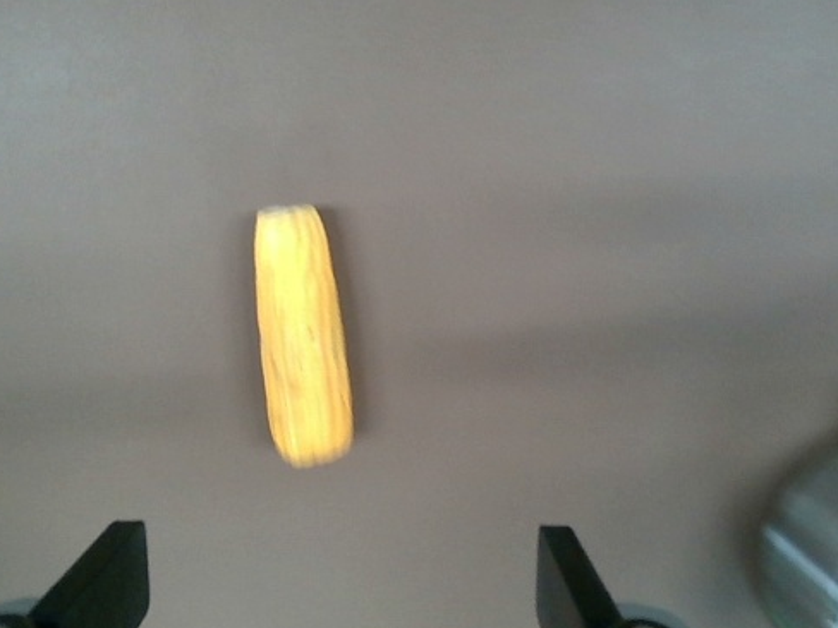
[request] I want to know how far the corn @ column 306, row 373 is from the camera. No need to be exact.
[reply] Approx. 0.38 metres.
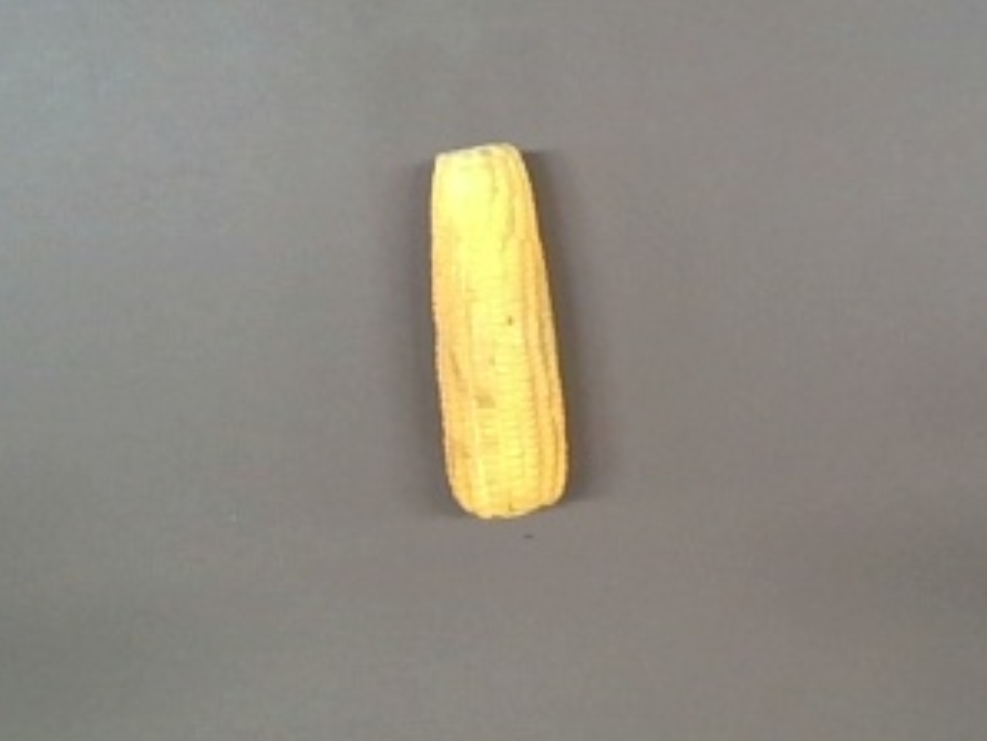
[request] I want to know how far the corn @ column 500, row 383 is from the camera. No need to be exact.
[reply] Approx. 0.53 metres.
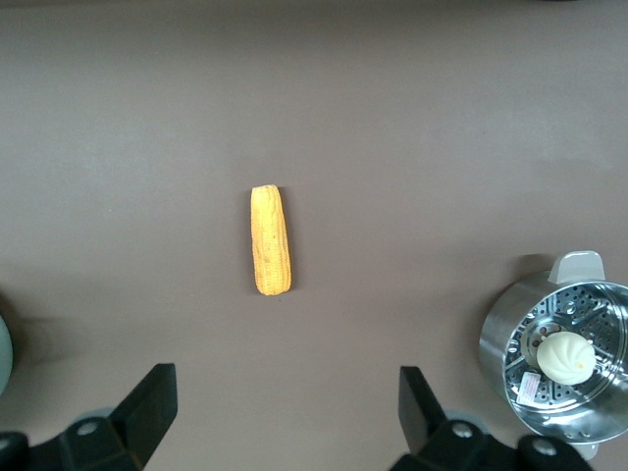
[request] I want to know how far the corn @ column 271, row 255 is from the camera. No need to be exact.
[reply] Approx. 0.53 metres.
